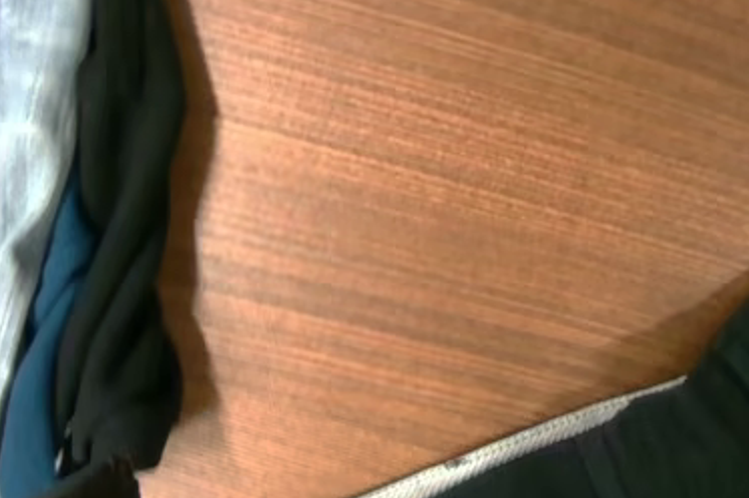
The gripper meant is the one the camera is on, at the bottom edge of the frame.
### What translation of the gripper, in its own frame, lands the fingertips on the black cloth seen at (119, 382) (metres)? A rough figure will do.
left: 0.12 m, down: 0.06 m, forward: 0.11 m

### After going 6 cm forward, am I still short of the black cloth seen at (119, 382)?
yes

